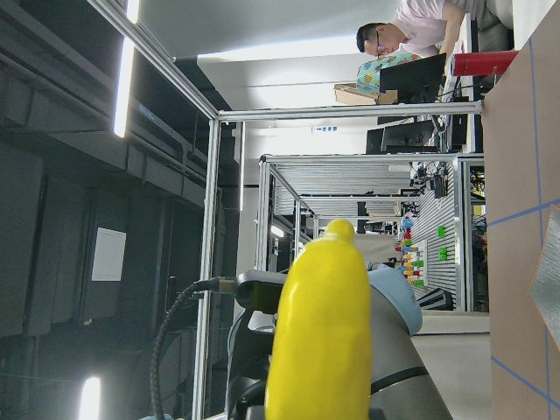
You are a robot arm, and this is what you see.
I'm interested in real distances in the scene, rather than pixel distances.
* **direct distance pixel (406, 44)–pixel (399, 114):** 136 cm.
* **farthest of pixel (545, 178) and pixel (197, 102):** Pixel (197, 102).
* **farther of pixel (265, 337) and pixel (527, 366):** Pixel (527, 366).
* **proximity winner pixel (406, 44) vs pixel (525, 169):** Pixel (525, 169).
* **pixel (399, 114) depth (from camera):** 136 cm.
